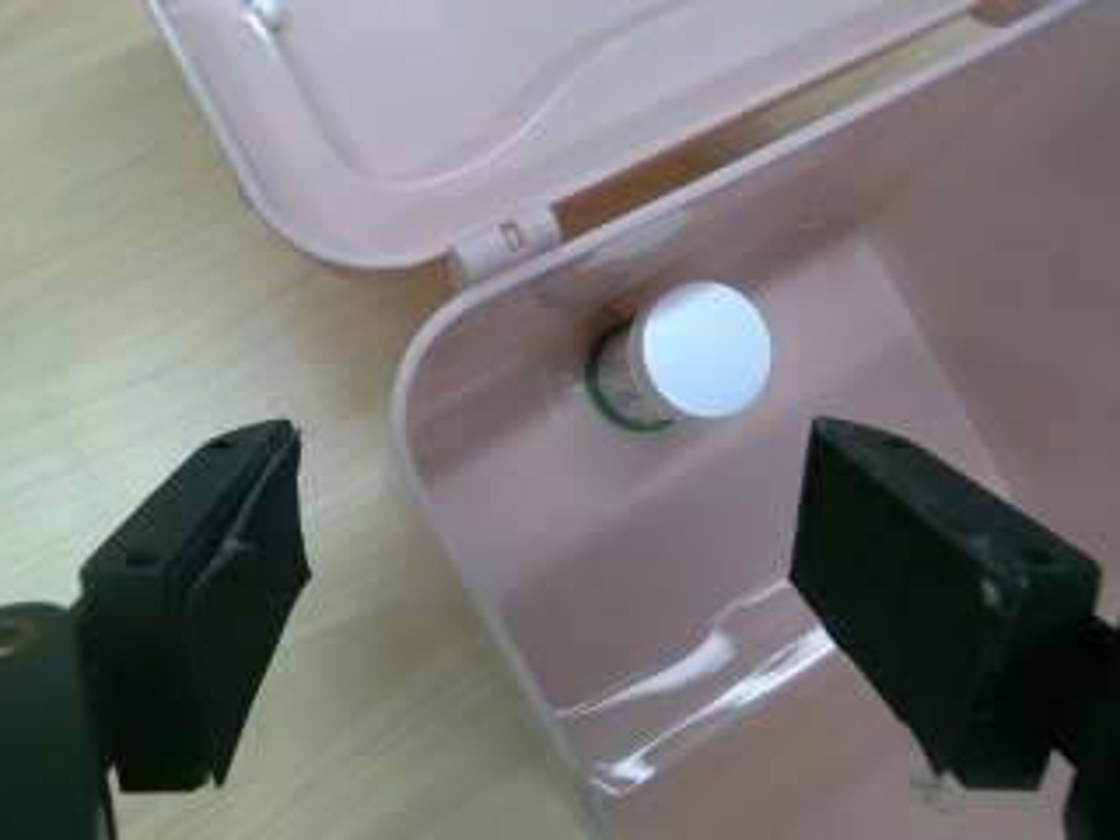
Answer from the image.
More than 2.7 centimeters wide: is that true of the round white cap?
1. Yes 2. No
1
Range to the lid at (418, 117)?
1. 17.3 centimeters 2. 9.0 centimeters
1
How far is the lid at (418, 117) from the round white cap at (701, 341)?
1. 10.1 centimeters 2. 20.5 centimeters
1
